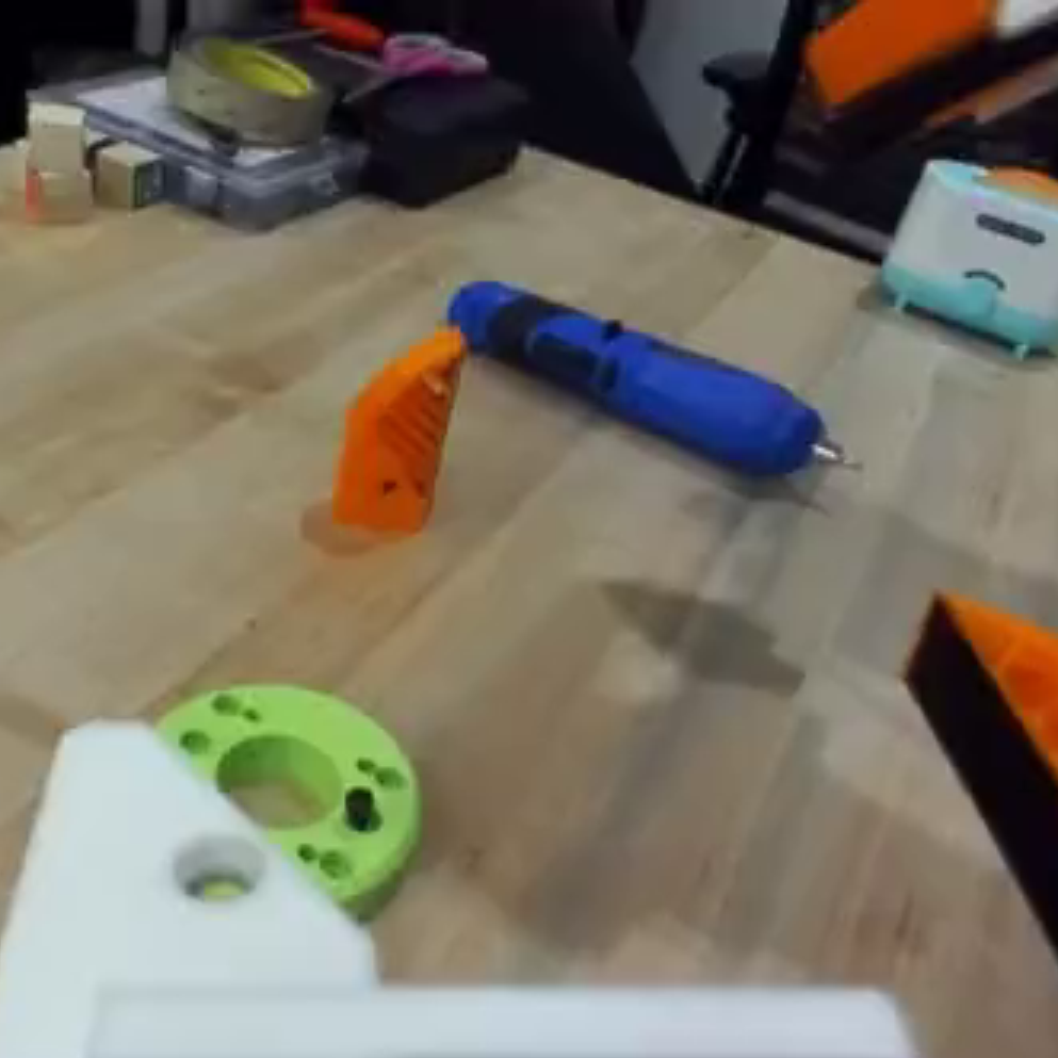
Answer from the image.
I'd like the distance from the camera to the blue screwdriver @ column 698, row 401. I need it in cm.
57.4 centimetres
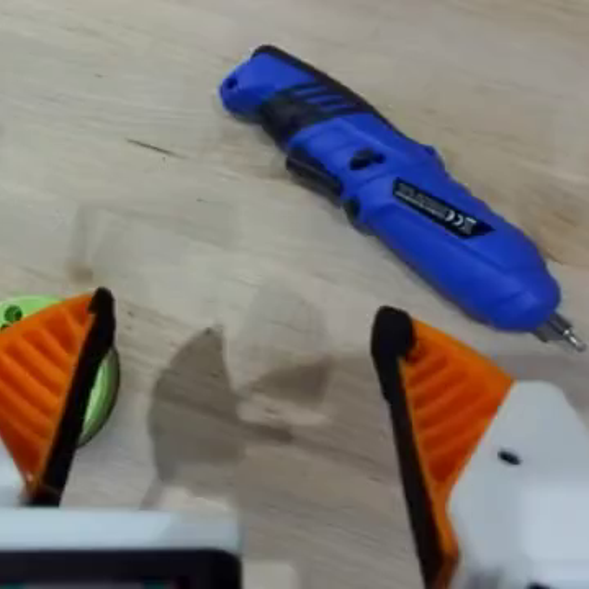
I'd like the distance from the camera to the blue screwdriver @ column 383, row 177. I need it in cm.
29.3 centimetres
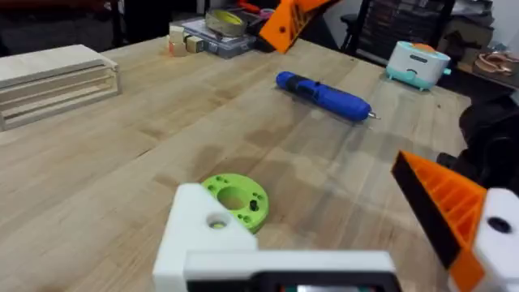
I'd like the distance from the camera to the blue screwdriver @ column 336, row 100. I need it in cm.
57.6 centimetres
